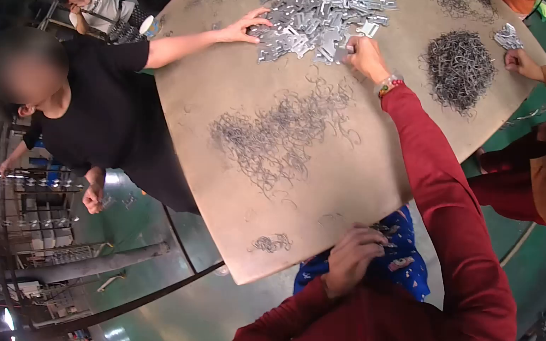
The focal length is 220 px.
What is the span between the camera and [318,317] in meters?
0.29

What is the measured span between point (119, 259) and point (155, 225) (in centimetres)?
46.8

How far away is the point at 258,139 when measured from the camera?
500 millimetres

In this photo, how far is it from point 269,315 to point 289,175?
0.30 m

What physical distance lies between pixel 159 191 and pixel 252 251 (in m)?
0.52

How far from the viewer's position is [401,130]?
11.69 inches

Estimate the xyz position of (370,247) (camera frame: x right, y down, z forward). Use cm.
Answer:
(13.3, 10.7, 26.3)

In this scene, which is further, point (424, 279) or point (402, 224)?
point (402, 224)

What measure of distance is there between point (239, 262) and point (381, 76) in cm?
51.7

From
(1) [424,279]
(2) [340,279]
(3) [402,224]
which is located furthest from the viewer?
(3) [402,224]

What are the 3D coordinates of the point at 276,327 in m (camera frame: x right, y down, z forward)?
(0.002, 0.282, 0.315)

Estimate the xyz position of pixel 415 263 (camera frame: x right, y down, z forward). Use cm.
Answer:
(36.3, 24.3, 43.1)

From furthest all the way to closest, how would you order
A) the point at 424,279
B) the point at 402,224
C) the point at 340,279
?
the point at 402,224 > the point at 424,279 > the point at 340,279

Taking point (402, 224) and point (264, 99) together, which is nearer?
point (264, 99)

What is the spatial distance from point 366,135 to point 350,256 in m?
0.25

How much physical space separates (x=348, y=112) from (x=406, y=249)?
40.4cm

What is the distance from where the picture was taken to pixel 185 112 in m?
0.61

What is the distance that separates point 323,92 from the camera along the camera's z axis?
1.460 feet

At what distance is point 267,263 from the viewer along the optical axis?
47.8 cm

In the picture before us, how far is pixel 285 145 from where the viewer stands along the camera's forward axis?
0.47m

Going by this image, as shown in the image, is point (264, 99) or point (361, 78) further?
point (264, 99)

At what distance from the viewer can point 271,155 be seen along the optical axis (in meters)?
0.49

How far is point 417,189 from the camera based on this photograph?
274 mm
